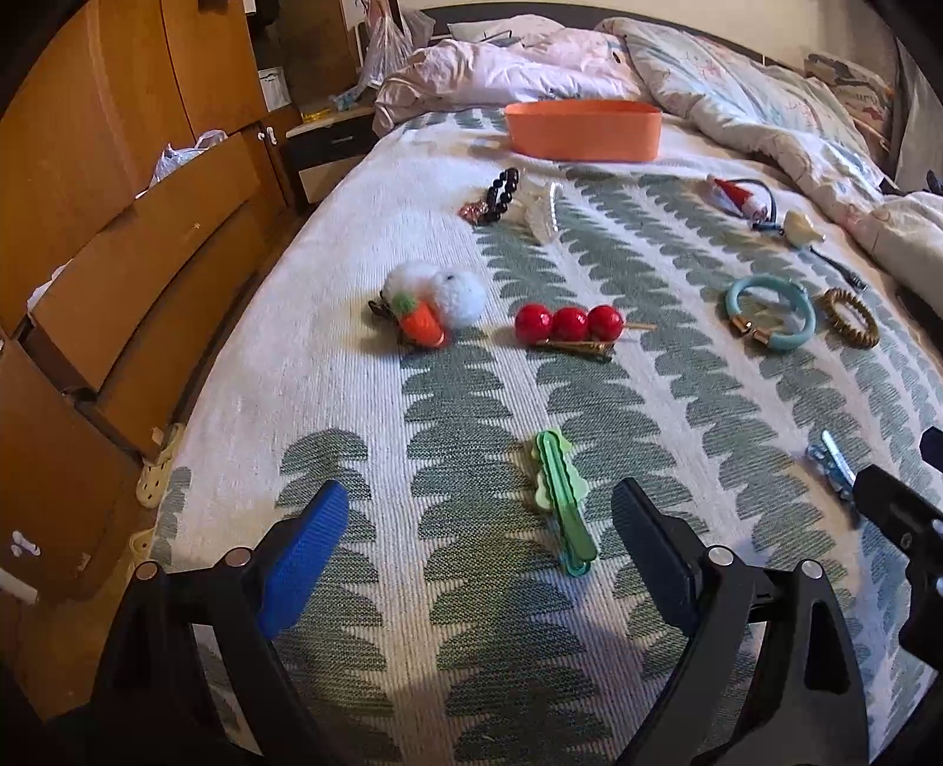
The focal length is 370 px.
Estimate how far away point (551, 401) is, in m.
0.159
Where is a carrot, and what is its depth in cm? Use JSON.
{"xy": [420, 325], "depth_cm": 16.3}
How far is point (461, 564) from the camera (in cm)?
11.5
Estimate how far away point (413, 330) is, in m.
0.163
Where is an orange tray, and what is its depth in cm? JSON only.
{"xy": [590, 131], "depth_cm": 33.2}
